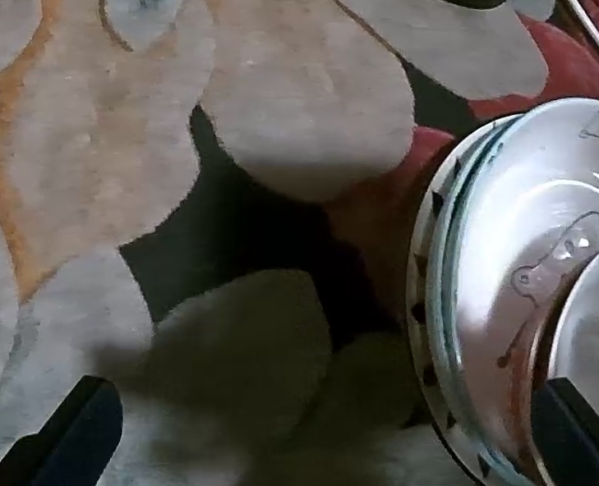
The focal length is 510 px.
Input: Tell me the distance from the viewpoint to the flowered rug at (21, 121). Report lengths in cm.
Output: Looks like 20.5 cm.
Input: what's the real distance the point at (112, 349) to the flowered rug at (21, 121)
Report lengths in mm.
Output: Roughly 113 mm in a straight line.
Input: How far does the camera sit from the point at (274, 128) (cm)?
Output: Depth: 23.1 cm.
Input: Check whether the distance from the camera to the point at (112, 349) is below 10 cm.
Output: No.
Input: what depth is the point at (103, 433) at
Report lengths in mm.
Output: Maybe 101 mm.
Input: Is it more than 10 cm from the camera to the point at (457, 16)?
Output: Yes.
